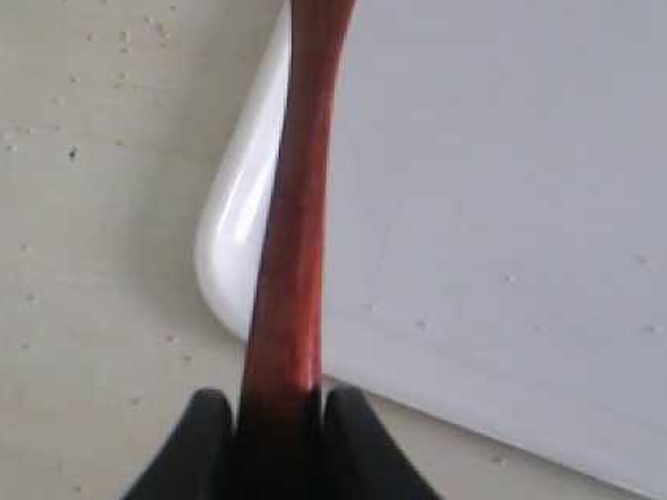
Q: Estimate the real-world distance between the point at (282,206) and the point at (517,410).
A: 5.5 in.
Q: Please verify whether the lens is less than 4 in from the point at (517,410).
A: Nope.
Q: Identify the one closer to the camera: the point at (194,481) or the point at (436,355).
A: The point at (194,481).
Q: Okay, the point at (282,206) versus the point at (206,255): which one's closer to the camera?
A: The point at (282,206).
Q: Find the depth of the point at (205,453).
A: 3.7 in.
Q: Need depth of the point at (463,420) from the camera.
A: 8.8 in.
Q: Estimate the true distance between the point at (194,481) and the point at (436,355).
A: 6.1 in.
